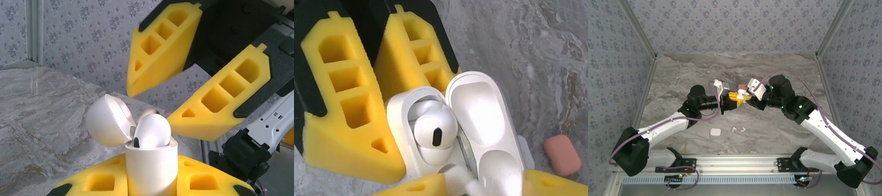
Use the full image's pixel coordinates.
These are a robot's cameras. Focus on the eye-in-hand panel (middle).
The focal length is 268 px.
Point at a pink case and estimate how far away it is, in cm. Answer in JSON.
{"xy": [563, 154], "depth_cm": 39.6}
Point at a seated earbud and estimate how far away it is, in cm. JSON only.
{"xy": [432, 132], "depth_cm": 8.7}
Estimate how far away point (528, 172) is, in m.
0.090
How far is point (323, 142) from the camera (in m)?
0.087
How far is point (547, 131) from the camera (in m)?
0.435
